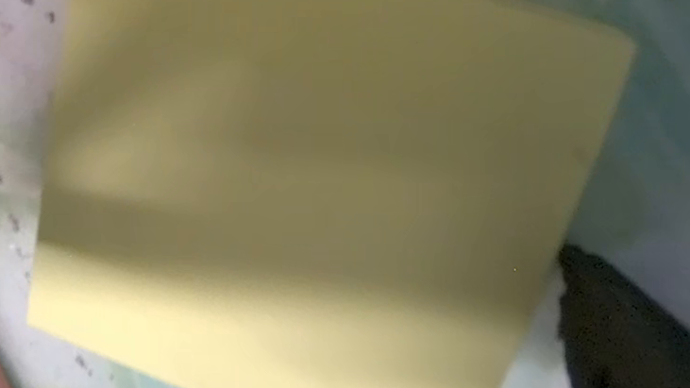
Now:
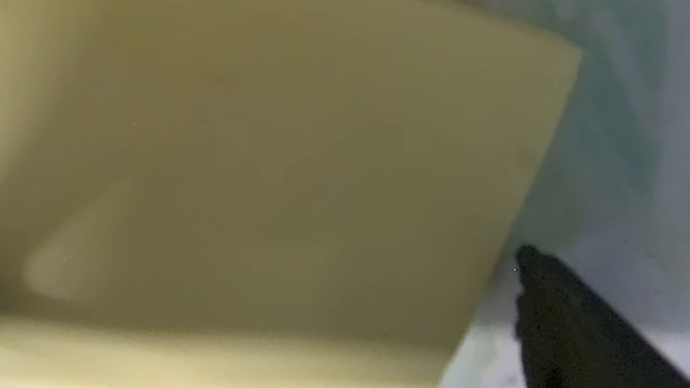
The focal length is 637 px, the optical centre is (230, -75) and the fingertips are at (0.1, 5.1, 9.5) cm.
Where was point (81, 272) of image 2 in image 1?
[142, 238]
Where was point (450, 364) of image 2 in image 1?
[511, 366]
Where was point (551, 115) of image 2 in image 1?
[605, 109]
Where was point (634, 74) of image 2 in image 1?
[687, 58]
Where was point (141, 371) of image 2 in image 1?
[206, 339]
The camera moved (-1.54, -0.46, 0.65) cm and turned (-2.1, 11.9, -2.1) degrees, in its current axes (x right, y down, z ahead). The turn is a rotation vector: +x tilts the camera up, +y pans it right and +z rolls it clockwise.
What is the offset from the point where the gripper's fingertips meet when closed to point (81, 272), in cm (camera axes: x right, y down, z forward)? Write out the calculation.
In image 1: (142, 238)
Lens distortion: small
Corrected for the turn = (142, 238) rotated by (2.1, -11.9, 2.1) degrees = (-8, 219)
Disparity in x = -8 - 81 = -89 px
Pixels from centre = -8 - 230 = -238 px
Depth = (focal length * move right - pixels from centre * move ahead) / disparity = (637 * (-1.54) - (-238) * 0.65) / (-89) = (-980.98 - (-154.7)) / (-89) = -826.28 / (-89) = 9.3 cm
Right of the camera ≈ -2.2 cm
Down from the camera ≈ 4.7 cm
From the fingertips = (right, down, depth) - fingertips = (-2.2, 4.7, 9.3) - (0.1, 5.1, 9.5) = (-2.3, -0.4, -0.2) cm
Would the fingertips close on that exact spot? maybe
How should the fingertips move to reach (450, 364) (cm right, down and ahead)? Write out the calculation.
In image 1: (511, 366)
Lens distortion: small
Corrected for the turn = (511, 366) rotated by (2.1, -11.9, 2.1) degrees = (346, 313)
Disparity in x = 346 - 450 = -104 px
Pixels from centre = 346 - 230 = 116 px
Depth = (focal length * move right - pixels from centre * move ahead) / disparity = (637 * (-1.54) - 116 * 0.65) / (-104) = (-980.98 - 75.4) / (-104) = -1056.38 / (-104) = 10.2 cm
Right of the camera ≈ 3.5 cm
Down from the camera ≈ 6.6 cm
From the fingertips = (right, down, depth) - fingertips = (3.5, 6.6, 10.2) - (0.1, 5.1, 9.5) = (3.4, 1.5, 0.7) cm
Would the fingertips close on that exact spot? maybe
